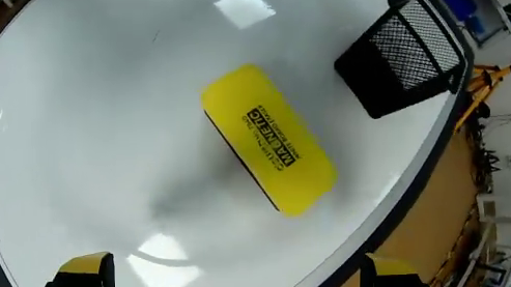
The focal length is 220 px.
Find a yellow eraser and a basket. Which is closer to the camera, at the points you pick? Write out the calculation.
Yellow eraser: at (245, 106), depth ~ 14.5 cm
Basket: at (405, 60), depth ~ 11.2 cm
Compare the depths: 11.2 < 14.5
Closer: basket
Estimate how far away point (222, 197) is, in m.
0.166
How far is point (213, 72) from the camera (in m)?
0.174
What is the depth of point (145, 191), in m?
0.162
